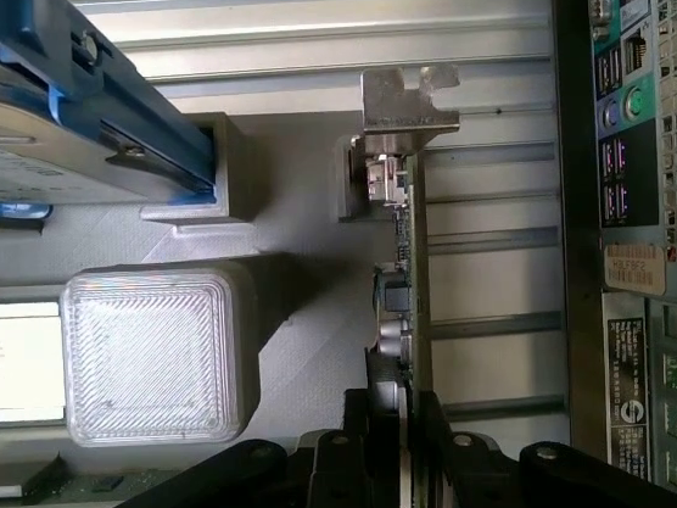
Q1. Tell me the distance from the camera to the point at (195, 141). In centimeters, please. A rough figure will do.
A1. roughly 16 cm

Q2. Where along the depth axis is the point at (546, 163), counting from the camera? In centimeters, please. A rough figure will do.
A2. roughly 22 cm

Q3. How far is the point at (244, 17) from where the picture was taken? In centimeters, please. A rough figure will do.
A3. roughly 22 cm

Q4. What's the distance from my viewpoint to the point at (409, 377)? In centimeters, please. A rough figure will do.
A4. roughly 14 cm

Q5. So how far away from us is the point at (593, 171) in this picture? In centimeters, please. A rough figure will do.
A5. roughly 20 cm

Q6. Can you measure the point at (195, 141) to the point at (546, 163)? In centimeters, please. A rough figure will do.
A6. roughly 16 cm

